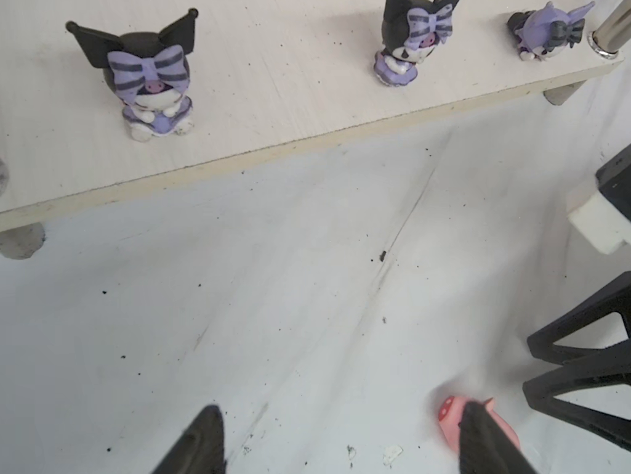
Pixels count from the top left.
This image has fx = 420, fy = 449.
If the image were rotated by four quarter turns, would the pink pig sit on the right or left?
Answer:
right
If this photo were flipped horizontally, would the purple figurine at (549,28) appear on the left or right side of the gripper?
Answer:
left
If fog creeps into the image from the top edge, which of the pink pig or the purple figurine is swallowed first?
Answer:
the purple figurine
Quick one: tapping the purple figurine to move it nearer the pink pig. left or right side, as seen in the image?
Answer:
right
